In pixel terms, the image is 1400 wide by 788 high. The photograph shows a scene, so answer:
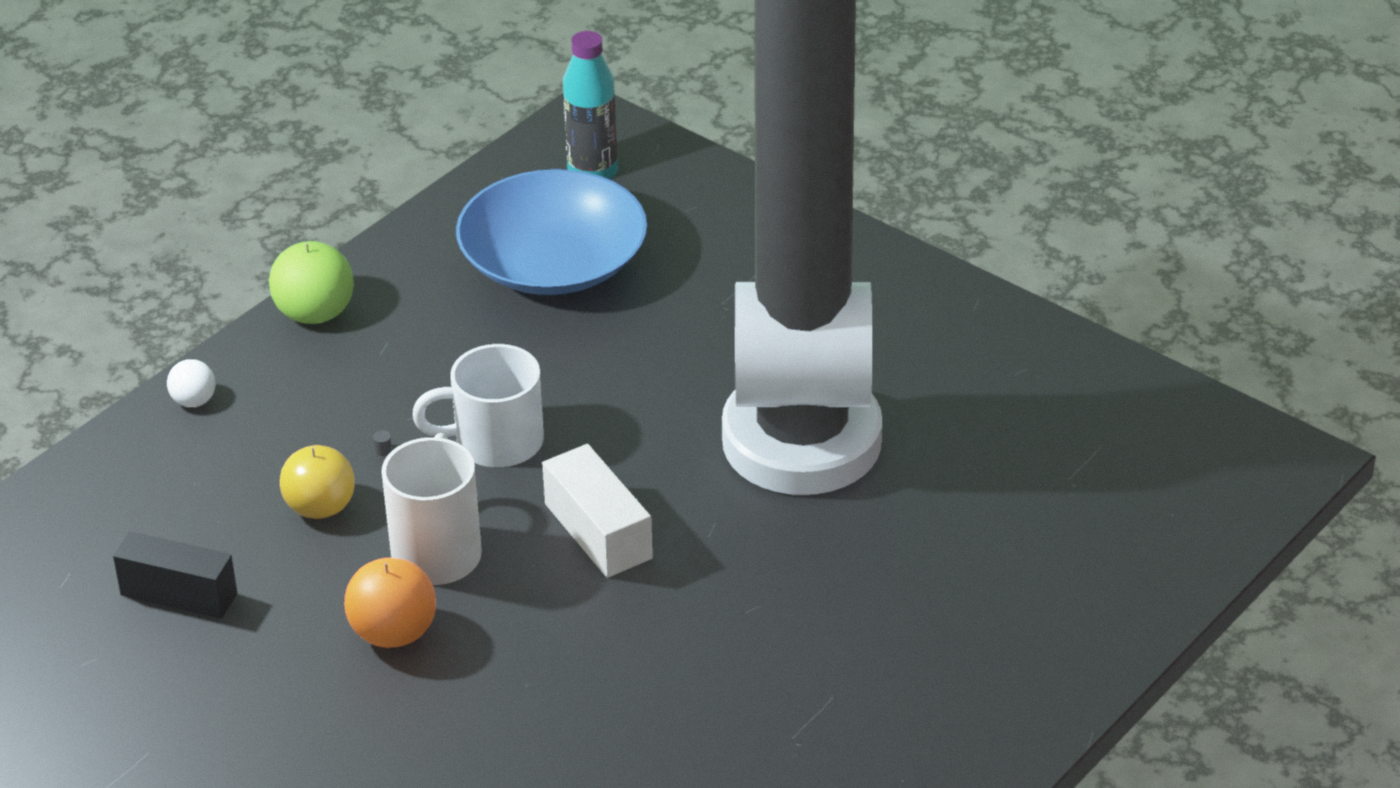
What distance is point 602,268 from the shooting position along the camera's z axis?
2924 millimetres

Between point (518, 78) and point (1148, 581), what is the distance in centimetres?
197.7

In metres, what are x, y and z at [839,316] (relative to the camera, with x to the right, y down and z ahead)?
(0.119, -0.066, 2.616)

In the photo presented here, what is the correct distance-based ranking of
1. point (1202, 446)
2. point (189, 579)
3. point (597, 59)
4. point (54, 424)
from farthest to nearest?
point (54, 424) > point (597, 59) > point (1202, 446) > point (189, 579)

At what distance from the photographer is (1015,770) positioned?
2.443m

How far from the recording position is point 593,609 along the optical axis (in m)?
2.586

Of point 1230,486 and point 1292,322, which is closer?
point 1230,486

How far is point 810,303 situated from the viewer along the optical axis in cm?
259.8

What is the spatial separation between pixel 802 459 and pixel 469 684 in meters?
0.364

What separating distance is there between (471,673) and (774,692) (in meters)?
0.250

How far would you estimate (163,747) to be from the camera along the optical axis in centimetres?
247.5

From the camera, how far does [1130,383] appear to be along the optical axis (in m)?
2.796

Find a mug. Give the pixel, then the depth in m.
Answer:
(491, 405), 2.675 m

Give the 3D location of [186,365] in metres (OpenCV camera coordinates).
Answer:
(-0.462, -0.026, 2.768)

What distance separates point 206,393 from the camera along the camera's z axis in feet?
9.088

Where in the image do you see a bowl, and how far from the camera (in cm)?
(551,230), 297.2 cm

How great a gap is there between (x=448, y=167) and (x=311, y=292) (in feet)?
4.601

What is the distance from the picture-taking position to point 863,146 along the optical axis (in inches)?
166.81

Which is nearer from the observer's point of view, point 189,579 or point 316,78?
point 189,579
